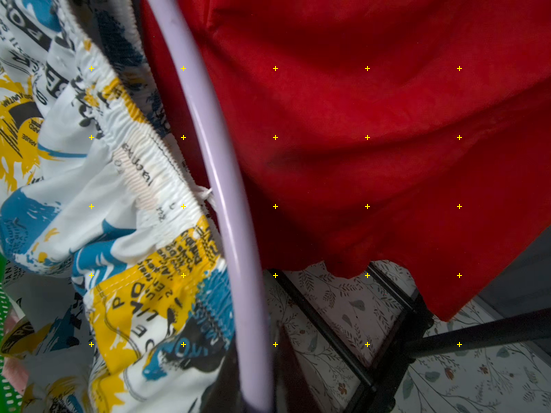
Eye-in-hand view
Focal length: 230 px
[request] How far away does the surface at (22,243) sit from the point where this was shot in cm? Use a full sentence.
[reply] In this image, the depth of the surface at (22,243) is roughly 13.7 cm.
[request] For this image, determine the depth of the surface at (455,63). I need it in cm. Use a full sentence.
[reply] Along the camera's viewing axis, the surface at (455,63) is 16.8 cm out.
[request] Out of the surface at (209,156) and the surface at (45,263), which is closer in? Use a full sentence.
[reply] Between the surface at (45,263) and the surface at (209,156), the nearer to the camera turns out to be the surface at (209,156).
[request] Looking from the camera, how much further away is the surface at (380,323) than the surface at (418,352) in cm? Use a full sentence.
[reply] Subtracting the depth of the surface at (418,352) from that of the surface at (380,323) gives 8.2 cm.
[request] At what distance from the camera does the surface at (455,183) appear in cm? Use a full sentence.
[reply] Looking through the camera, the surface at (455,183) is about 27.4 cm away.
